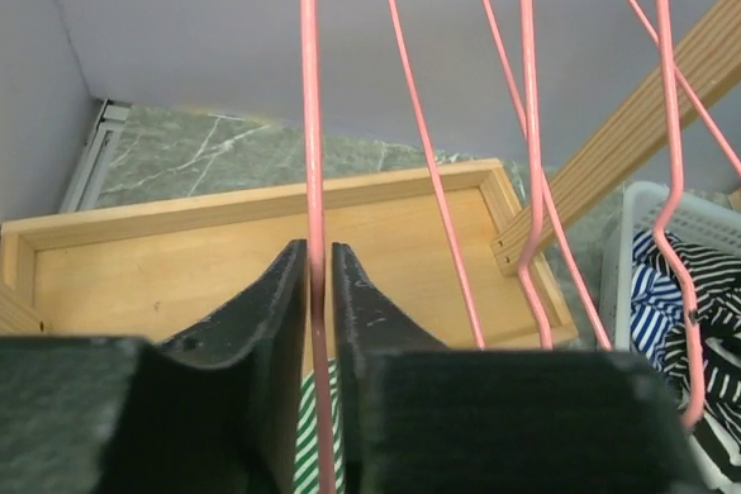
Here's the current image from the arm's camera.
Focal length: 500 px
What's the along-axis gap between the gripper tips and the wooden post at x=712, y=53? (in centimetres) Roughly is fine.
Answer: Around 20 centimetres to go.
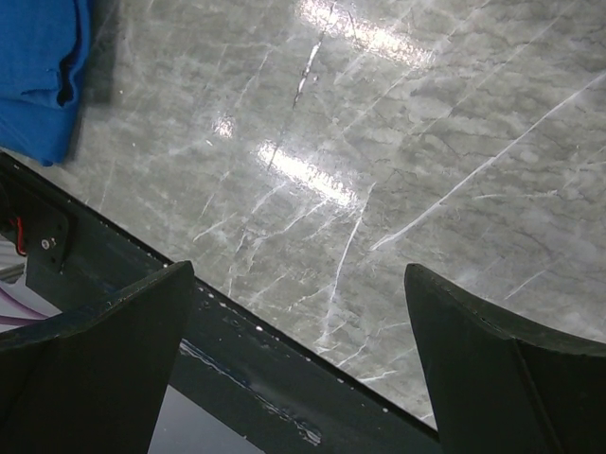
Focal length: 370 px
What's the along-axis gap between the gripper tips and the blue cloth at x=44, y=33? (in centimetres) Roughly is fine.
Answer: Around 22 centimetres to go.
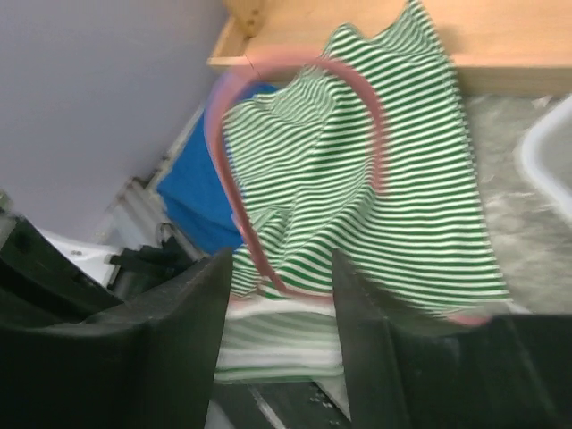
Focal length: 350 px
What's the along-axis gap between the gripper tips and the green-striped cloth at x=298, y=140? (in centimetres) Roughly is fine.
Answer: Around 31 centimetres to go.
